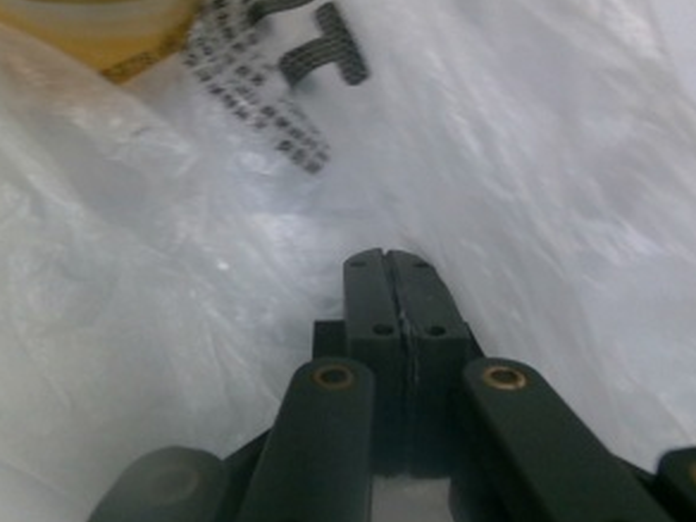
Operator: Tell me the distance between the camera and point 625,32.
A. 7.8 centimeters B. 27.2 centimeters C. 14.6 centimeters
Robot: C.
Operator: Estimate depth: point 351,94.
A. 13.1 centimeters B. 6.5 centimeters C. 3.2 centimeters D. 1.6 centimeters
Robot: A.
Operator: Depth-wise, point 644,110 or point 306,373: which comes first?
A. point 306,373 B. point 644,110
Robot: A.
Operator: Determine the additional camera distance of point 382,196 over point 46,208.
A. 11.0 centimeters B. 1.3 centimeters C. 5.4 centimeters D. 2.7 centimeters
Robot: D.
Operator: Distance of point 44,325 from the lens?
A. 9.2 centimeters B. 19.8 centimeters C. 91.4 centimeters D. 42.5 centimeters
Robot: A.
Operator: Using depth, how far is point 644,110 from point 625,32 in cm?
Robot: 2.5 centimeters
Operator: So how far is point 44,325 from point 351,94?
A. 4.2 centimeters B. 8.7 centimeters C. 2.1 centimeters D. 1.0 centimeters
Robot: B.
